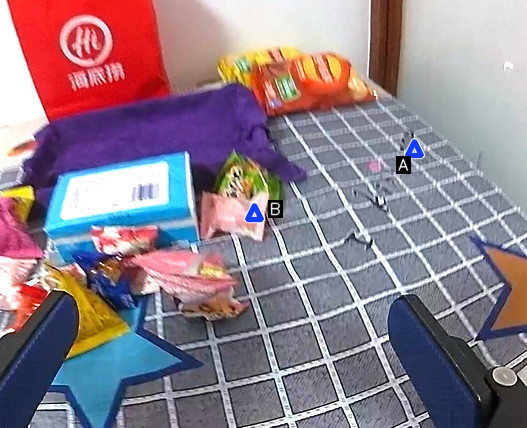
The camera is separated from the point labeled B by 14.7 inches.
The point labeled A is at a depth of 19.1 inches.
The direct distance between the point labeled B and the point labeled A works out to 10.4 inches.
